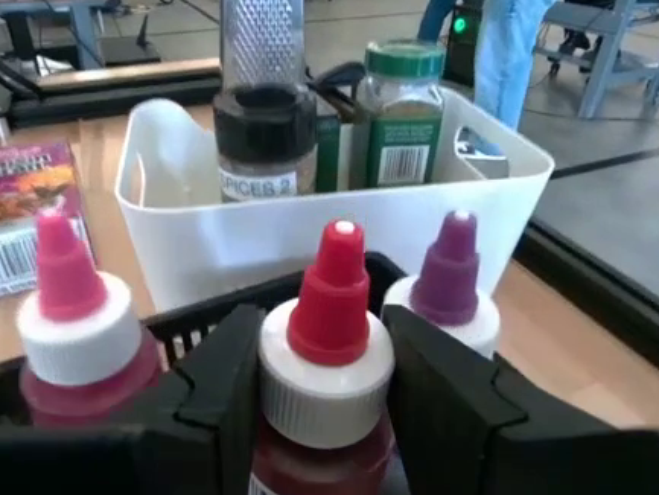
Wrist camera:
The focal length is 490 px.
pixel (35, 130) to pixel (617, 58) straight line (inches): 132.0
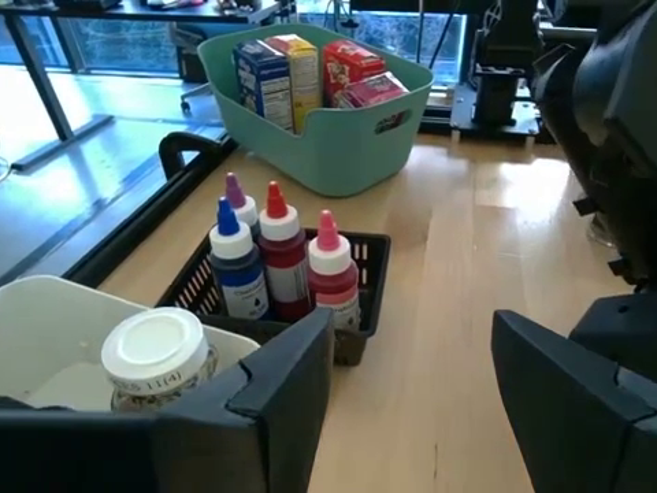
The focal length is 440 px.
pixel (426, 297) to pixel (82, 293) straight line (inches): 10.2
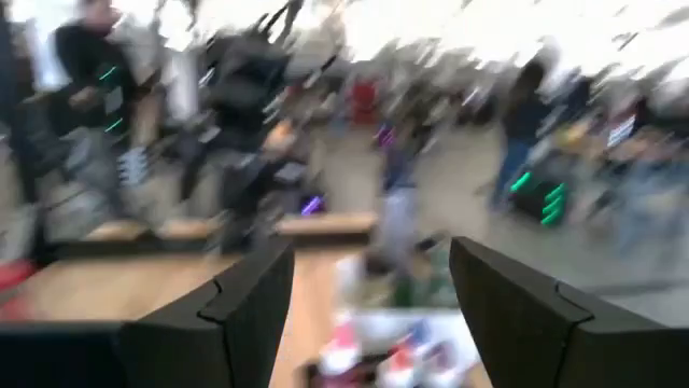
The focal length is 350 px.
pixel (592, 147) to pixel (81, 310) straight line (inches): 141.4
